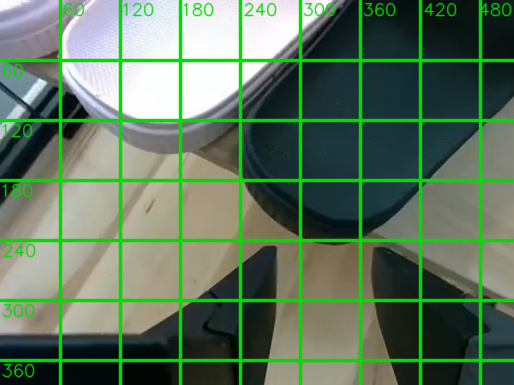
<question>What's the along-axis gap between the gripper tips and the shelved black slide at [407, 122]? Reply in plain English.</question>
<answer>Roughly 60 millimeters.</answer>
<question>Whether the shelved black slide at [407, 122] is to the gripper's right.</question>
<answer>Yep.</answer>
